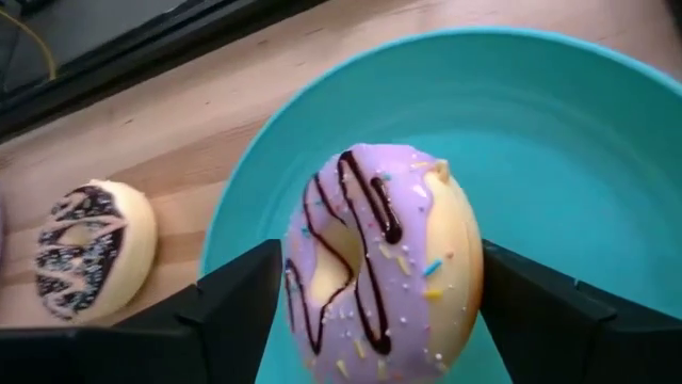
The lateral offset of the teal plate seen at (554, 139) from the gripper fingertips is 0.065 metres right.
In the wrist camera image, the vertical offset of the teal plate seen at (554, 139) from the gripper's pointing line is 0.030 metres up.
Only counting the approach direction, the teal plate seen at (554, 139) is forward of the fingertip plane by 0.029 metres.
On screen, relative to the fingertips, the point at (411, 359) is lower.
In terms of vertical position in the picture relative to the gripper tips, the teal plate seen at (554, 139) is further up.
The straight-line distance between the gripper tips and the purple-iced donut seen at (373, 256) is 0.026 metres.
